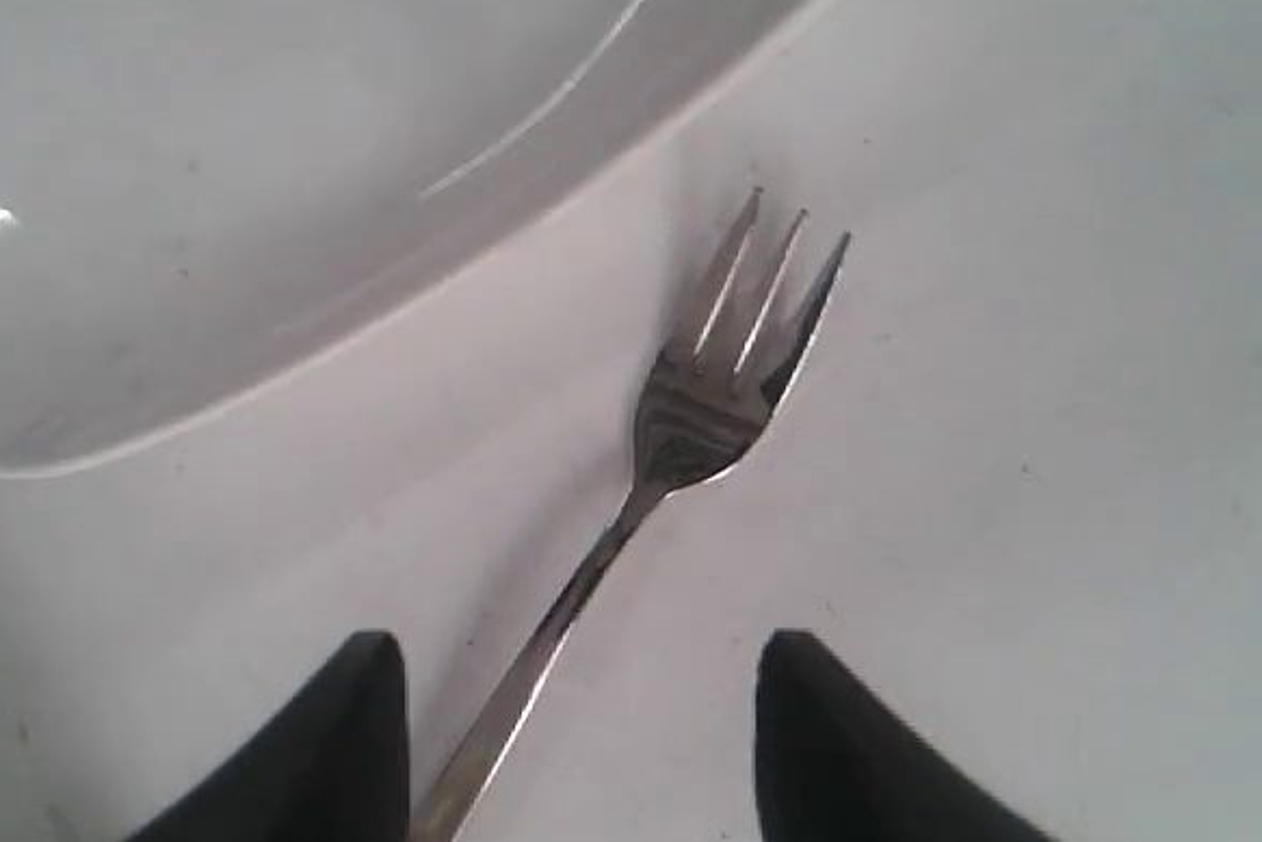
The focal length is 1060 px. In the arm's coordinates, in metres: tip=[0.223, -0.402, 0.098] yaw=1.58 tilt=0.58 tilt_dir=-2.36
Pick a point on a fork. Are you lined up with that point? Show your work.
Fork: at (711, 375)
Spot straight below the gripper: (746, 625)
Offset right in the image ≈ -0.005 m
Offset up in the image ≈ 0.043 m
Image right, in the arm's axes = (cos(yaw), sin(yaw)) = (cos(1.58), sin(1.58)) = (-0.009, 1.000)
Image up, in the arm's axes = (-sin(yaw), cos(yaw)) = (-1.000, -0.009)
Move = offset right * image right + offset up * image up = -0.005 * (-0.009, 1.000) + 0.043 * (-1.000, -0.009) = (-0.043, -0.005) m
Goal = tip + move = (0.223, -0.402) + (-0.043, -0.005) = (0.180, -0.407) m
Length of the move = sqrt((-0.043)^2 + (-0.005)^2) = 0.043 m
Lined up (within 0.02 m)? 0.043 >= 0.02, so no
